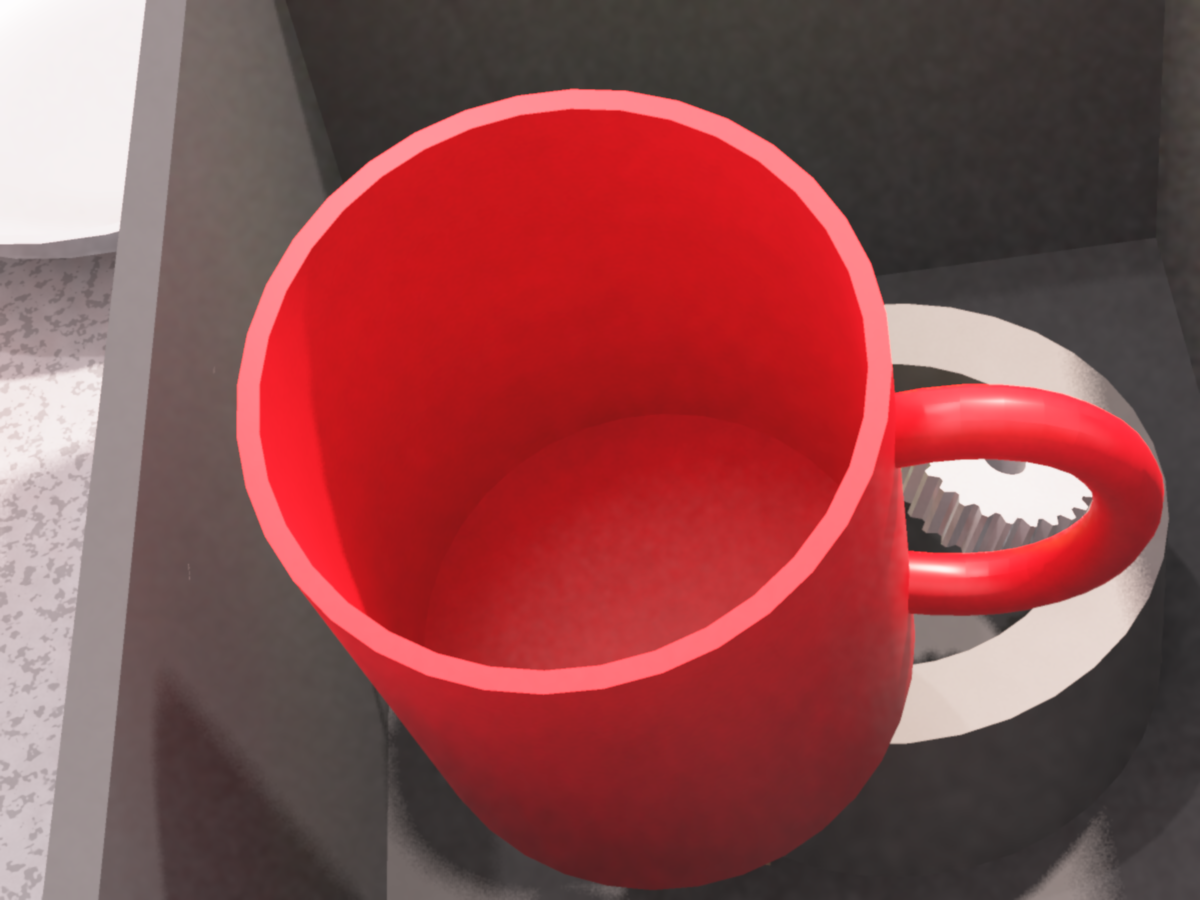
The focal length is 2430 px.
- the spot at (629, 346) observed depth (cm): 39.7
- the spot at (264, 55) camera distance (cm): 48.1
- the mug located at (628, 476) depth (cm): 41.8
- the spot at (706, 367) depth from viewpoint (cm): 40.0
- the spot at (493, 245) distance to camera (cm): 35.8
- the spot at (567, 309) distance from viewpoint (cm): 38.2
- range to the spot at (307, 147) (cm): 51.4
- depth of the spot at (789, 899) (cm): 47.9
